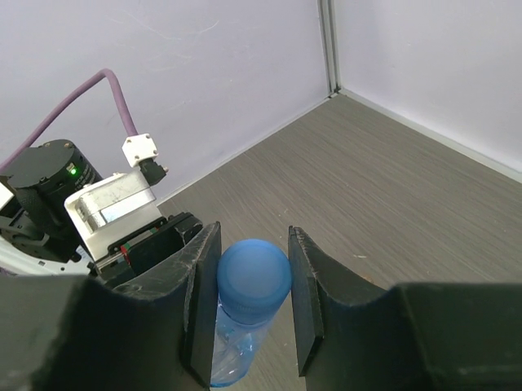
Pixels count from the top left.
Q1. Camera-to-bottle at (254, 273) range (mm)? Digits only.
A1. 123

